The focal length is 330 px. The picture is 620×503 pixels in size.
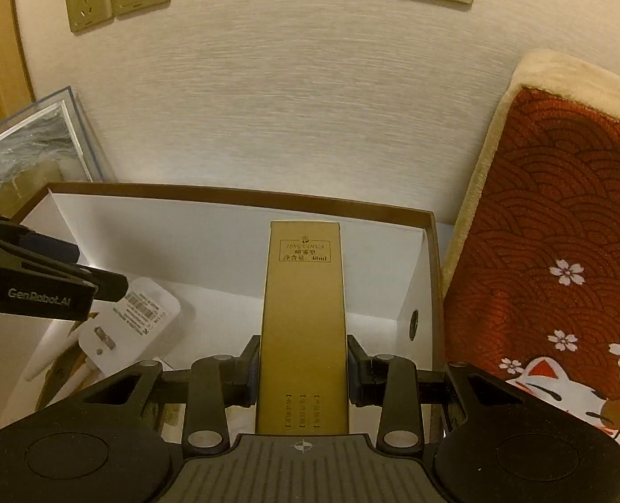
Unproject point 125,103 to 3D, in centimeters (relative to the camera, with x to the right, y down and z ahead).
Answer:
(-23.5, -19.3, 35.3)

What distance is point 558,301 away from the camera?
119 mm

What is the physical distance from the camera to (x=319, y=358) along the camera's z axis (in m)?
0.117

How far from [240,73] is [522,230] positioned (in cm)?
30.7

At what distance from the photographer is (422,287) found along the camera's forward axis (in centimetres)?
19.1

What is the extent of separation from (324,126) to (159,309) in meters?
0.239

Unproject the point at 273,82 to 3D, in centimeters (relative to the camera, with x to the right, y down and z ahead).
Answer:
(-3.7, -17.3, 31.0)

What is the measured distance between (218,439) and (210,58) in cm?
35.6

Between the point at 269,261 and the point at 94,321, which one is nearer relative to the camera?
the point at 269,261

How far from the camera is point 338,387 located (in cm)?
11.1

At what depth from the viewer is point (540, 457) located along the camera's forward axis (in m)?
0.043

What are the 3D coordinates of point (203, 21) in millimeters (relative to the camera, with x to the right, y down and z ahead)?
(-108, -238, 272)

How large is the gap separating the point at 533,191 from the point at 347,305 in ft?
0.623

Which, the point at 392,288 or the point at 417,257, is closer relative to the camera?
the point at 417,257

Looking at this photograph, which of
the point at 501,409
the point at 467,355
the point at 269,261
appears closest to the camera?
the point at 501,409

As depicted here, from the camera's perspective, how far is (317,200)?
8.11 inches

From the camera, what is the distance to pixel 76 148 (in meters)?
0.366

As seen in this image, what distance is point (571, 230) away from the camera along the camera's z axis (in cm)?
10.0

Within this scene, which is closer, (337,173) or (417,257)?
(417,257)

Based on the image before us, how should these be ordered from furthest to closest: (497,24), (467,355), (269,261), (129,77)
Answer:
(129,77) → (497,24) → (467,355) → (269,261)

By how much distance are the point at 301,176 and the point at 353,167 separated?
0.205ft

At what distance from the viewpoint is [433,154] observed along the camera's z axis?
324mm

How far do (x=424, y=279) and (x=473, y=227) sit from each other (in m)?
0.066
